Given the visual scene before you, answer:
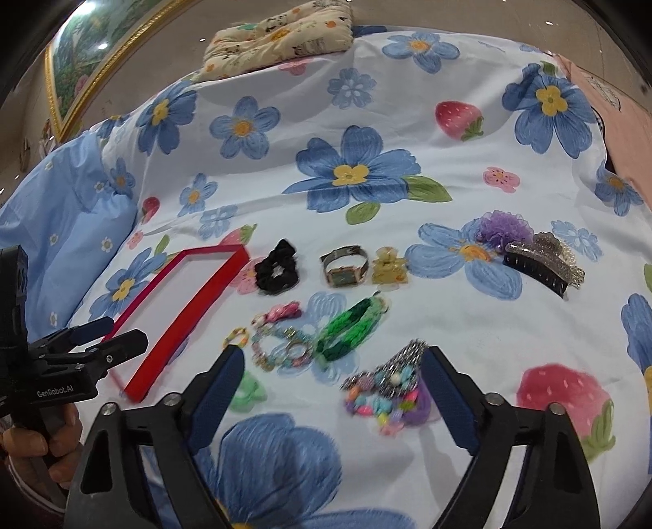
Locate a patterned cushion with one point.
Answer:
(280, 37)

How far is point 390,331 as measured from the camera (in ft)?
0.754

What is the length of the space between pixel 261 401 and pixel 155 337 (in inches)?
8.72

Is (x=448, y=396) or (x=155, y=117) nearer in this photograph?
(x=448, y=396)

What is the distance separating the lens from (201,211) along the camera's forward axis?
0.520m

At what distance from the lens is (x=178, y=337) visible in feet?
0.898

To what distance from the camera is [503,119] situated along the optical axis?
37.2 cm

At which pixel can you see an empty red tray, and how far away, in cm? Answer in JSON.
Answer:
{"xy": [191, 309], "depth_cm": 29.5}

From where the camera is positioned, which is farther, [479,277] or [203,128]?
[203,128]

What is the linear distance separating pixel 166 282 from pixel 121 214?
50.2cm

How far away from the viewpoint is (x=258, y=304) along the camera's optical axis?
295 mm

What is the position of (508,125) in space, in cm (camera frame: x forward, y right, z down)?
(37.3, 39.4, -34.2)

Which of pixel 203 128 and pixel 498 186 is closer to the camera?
pixel 498 186

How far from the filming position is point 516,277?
0.224m

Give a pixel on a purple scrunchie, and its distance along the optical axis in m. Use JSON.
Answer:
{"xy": [503, 227], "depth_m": 0.264}

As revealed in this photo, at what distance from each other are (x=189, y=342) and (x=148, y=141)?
2.175 ft

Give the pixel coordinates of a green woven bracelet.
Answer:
(346, 329)

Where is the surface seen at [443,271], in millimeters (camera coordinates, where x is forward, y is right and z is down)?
(260, 125, -9)

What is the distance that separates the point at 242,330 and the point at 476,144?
22.33 inches

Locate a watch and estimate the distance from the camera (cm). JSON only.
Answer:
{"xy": [344, 266], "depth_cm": 29.0}

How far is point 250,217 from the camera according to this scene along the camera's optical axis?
45.3cm

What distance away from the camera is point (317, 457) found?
14.3cm

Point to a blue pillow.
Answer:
(61, 219)
